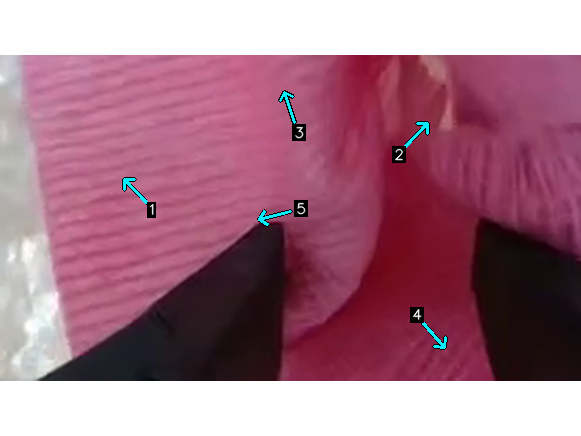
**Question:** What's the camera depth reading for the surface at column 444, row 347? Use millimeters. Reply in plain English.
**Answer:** The range from the camera to the surface at column 444, row 347 is 108 millimetres.

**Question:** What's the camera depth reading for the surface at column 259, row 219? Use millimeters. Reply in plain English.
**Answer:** The camera's distance to the surface at column 259, row 219 comes out to 111 millimetres.

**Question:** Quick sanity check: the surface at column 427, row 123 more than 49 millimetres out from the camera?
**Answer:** Yes

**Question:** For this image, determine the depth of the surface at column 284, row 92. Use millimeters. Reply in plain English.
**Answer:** The camera's distance to the surface at column 284, row 92 comes out to 107 millimetres.

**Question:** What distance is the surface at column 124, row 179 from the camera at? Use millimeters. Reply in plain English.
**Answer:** As far as I can tell, the surface at column 124, row 179 is 115 millimetres from the camera.

